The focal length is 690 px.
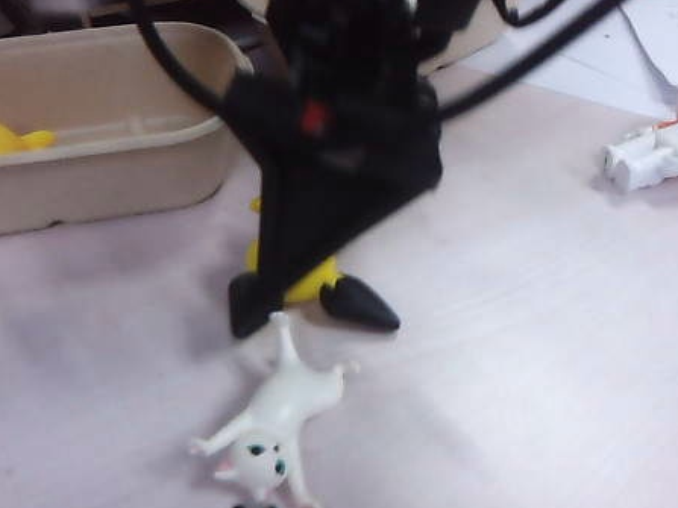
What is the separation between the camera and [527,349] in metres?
0.250

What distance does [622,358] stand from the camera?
9.72 inches

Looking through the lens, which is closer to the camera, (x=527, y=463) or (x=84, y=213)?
(x=527, y=463)

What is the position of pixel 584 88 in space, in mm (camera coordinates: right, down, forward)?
(138, -93, 391)

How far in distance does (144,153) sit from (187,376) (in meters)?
0.098

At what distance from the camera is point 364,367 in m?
0.245

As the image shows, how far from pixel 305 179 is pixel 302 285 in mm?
71

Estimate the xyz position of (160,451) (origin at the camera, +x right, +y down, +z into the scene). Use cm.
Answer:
(-5.7, 6.3, 22.1)

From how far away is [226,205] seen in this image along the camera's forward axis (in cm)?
31.6

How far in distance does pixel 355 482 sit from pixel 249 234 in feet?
0.414

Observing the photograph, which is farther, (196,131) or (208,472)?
(196,131)

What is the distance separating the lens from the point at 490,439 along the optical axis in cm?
22.3

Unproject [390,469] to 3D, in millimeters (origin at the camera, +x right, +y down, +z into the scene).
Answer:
(16, 67, 215)

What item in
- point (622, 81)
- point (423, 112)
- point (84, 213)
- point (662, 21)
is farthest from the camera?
point (662, 21)

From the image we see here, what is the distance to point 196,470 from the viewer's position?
0.215m

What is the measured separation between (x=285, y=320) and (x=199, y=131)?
8.6 cm

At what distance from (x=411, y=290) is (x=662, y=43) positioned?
0.898 ft

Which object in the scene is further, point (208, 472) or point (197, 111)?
point (197, 111)

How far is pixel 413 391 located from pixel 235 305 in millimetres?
71

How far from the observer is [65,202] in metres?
0.294

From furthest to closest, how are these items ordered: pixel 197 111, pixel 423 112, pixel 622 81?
pixel 622 81, pixel 197 111, pixel 423 112

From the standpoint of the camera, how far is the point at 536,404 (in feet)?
0.765

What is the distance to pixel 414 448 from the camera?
0.221 metres
